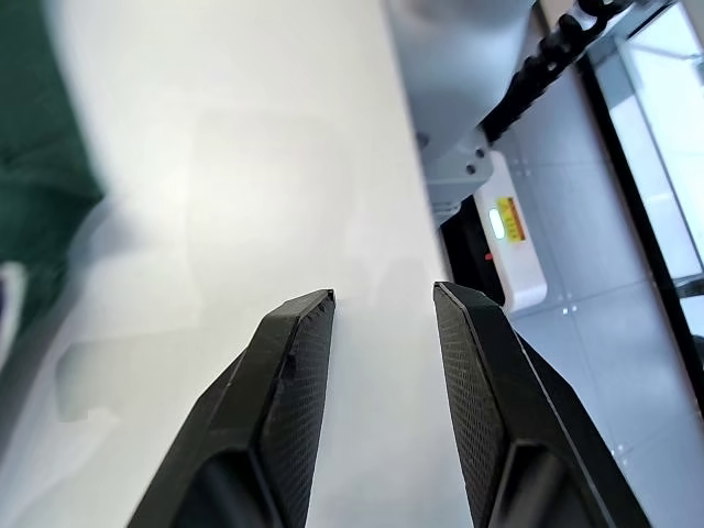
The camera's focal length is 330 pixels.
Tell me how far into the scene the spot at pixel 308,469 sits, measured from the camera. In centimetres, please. Approximately 6.9 cm
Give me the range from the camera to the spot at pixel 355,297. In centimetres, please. Approximately 11.4 cm
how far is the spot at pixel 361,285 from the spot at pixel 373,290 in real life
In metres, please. Approximately 0.005 m
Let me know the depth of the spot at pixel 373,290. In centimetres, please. Approximately 11.7 cm
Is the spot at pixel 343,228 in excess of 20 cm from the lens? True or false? False
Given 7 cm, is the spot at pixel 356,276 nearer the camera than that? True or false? False
